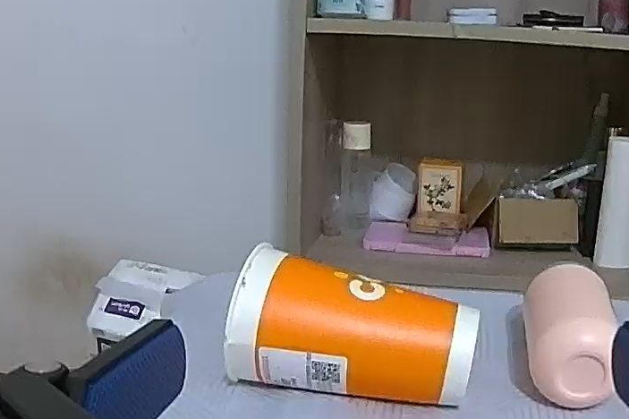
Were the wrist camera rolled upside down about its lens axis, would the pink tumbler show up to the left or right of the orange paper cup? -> left
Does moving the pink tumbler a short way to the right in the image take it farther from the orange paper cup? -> yes
